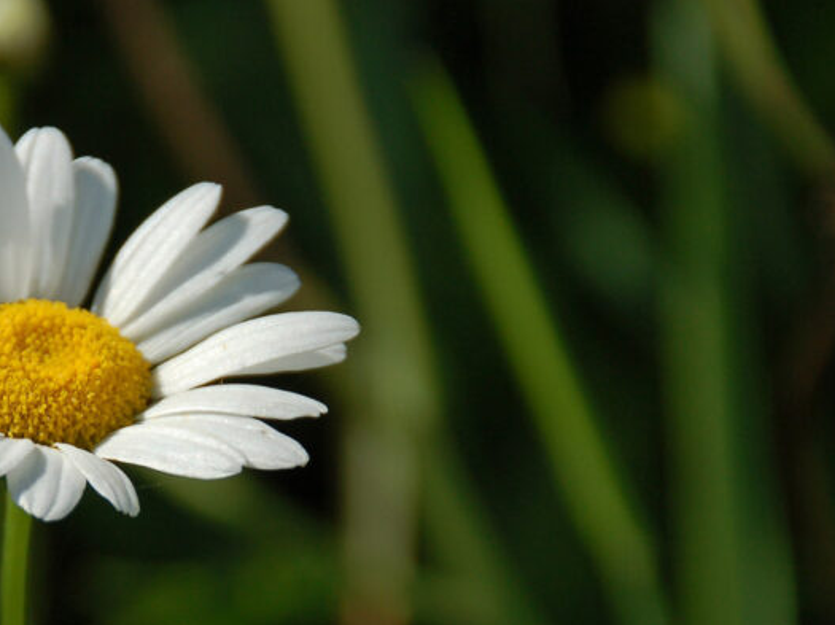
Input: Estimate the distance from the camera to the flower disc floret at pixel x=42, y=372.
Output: 16.6 centimeters.
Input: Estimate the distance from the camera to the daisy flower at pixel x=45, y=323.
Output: 17.0 centimeters.
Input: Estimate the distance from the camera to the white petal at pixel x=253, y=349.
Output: 16.8 centimeters.
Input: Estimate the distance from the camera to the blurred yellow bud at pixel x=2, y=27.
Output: 19.5 centimeters.
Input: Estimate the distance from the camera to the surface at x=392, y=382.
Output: 22.9 centimeters.
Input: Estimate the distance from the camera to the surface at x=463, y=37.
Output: 27.9 centimeters.
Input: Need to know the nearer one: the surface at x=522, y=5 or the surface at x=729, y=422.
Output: The surface at x=729, y=422.
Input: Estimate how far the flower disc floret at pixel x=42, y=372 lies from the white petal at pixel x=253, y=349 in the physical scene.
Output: 1.6 centimeters.
